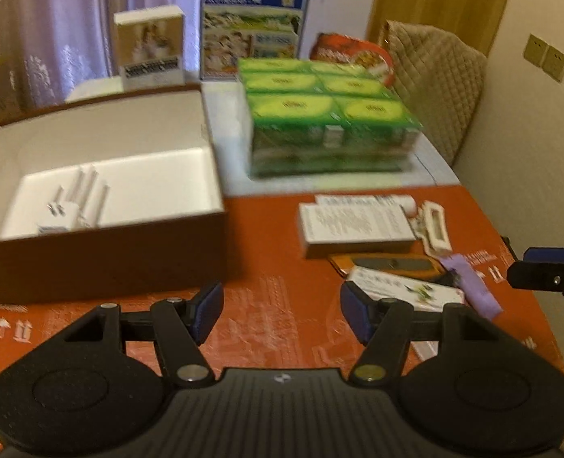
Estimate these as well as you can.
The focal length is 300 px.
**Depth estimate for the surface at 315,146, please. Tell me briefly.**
About 405 mm from the camera.

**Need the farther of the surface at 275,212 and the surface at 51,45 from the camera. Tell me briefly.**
The surface at 51,45, it's more distant.

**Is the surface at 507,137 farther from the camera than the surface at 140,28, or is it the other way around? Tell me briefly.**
The surface at 507,137 is more distant.

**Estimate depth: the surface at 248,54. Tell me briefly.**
Its depth is about 587 mm.

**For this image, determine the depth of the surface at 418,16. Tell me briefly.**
Looks like 623 mm.

